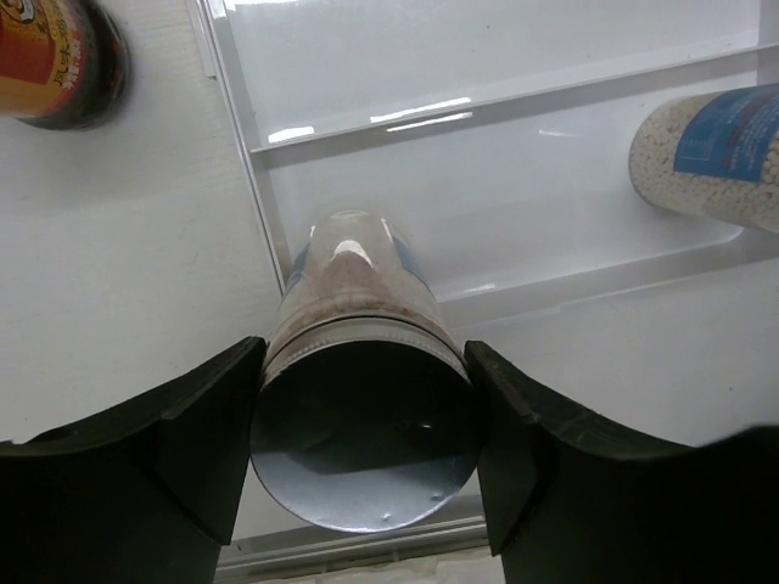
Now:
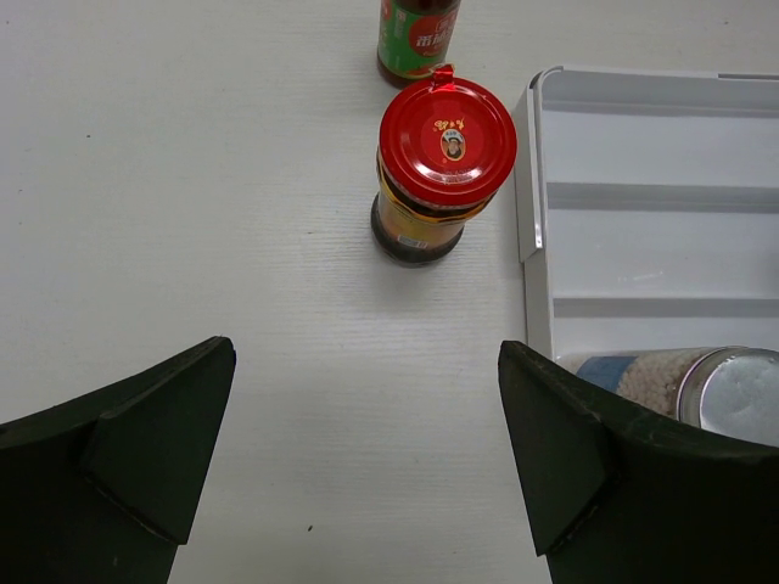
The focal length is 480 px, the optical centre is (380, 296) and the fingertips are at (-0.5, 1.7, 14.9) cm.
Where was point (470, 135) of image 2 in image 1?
out of view
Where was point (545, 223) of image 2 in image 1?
[212, 13]
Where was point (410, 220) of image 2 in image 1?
out of view
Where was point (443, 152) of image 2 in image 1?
out of view
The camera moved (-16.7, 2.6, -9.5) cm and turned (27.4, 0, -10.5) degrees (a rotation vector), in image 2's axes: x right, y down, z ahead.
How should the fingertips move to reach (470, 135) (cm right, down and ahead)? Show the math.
In image 1: out of view, so can't triangulate
Depth ~ 22.3 cm
Right of the camera = (x - centre x) * depth / focal length = (470 - 380) * 22.3 / 480 = 4.2 cm
Down from the camera = (y - centre y) * depth / focal length = (135 - 296) * 22.3 / 480 = -7.5 cm
From the fingertips = (right, down, depth) - fingertips = (4.2, -7.5, 22.3) - (-0.5, 1.7, 14.9) = (4.7, -9.2, 7.4) cm
Would closing now pinch that exact spot? no
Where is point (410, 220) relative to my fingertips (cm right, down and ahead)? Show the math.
In image 1: out of view, so can't triangulate
Depth ~ 25.7 cm
Right of the camera = (x - centre x) * depth / focal length = (410 - 380) * 25.7 / 480 = 1.6 cm
Down from the camera = (y - centre y) * depth / focal length = (220 - 296) * 25.7 / 480 = -4.1 cm
From the fingertips = (right, down, depth) - fingertips = (1.6, -4.1, 25.7) - (-0.5, 1.7, 14.9) = (2.1, -5.8, 10.8) cm
Would closing now pinch that exact spot? no
